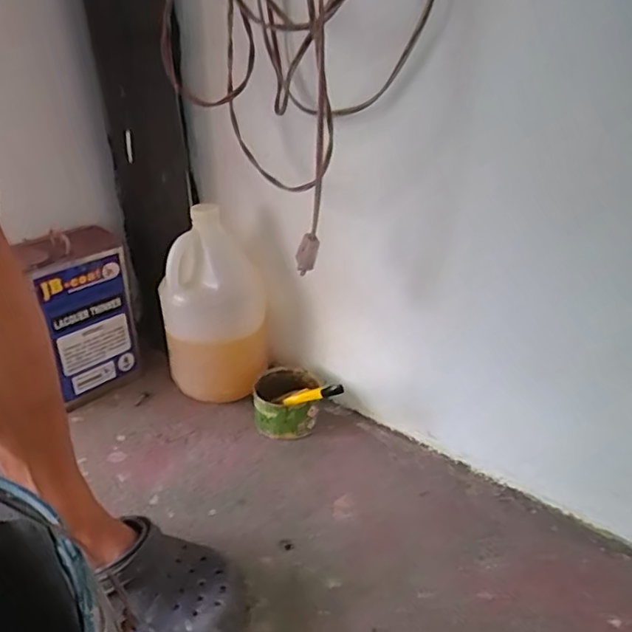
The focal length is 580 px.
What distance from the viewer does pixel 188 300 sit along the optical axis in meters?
0.857

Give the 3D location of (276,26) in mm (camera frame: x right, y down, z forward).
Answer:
(-52, -380, 756)

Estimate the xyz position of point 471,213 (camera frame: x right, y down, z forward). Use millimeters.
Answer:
(164, -109, 610)

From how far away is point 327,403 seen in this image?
0.934 metres

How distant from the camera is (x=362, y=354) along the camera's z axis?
2.899 ft

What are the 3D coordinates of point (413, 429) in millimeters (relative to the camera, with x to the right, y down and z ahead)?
(143, 167, 849)

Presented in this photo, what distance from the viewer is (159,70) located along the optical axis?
0.872 meters

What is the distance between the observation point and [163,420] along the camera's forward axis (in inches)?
35.28

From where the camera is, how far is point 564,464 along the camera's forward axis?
70.3 cm

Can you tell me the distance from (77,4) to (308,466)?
769mm

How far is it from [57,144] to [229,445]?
0.543 meters

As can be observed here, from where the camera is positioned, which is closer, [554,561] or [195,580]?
[195,580]

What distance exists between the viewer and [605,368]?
55.5 cm

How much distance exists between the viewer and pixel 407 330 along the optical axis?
2.663 feet

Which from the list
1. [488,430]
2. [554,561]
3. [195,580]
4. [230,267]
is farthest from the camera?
[230,267]

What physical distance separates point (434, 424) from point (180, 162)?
22.58 inches

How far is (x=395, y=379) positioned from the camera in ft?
2.797

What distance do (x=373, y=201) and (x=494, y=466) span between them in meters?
0.392

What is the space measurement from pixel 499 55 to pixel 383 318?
407 millimetres

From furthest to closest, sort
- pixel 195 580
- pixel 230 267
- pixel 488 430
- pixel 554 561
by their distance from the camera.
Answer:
pixel 230 267 > pixel 488 430 > pixel 554 561 > pixel 195 580

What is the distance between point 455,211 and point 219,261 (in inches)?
14.68

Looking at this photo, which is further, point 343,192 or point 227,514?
point 343,192

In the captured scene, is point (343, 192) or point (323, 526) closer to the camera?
point (323, 526)
